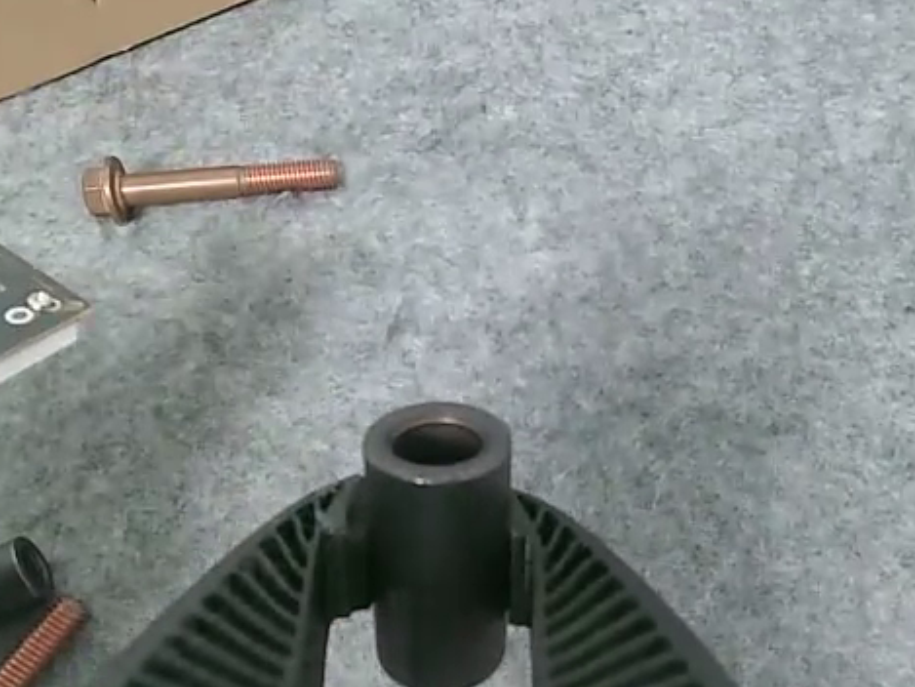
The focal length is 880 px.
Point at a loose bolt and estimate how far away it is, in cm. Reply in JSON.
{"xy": [207, 184], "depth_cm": 27.1}
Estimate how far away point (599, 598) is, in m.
0.11
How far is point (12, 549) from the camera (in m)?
0.22
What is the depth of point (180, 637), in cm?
9.3
